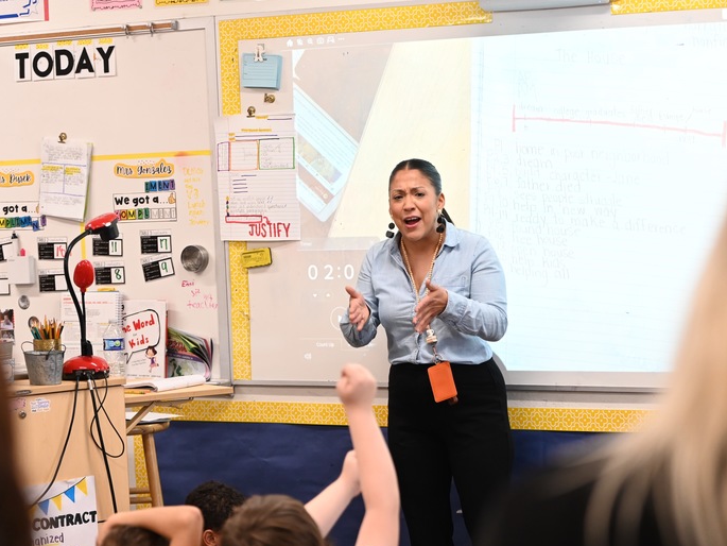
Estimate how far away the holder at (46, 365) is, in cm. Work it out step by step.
Endpoints: (25, 362), (64, 362)
Actual span: about 11.6 cm
Span in the image = 64 - 25 = 39 px
Focal length: about 2110 px
Distance from the camera = focal length * actual span / span in the image = 2110 * 11.6 / 39 = 627.6 cm
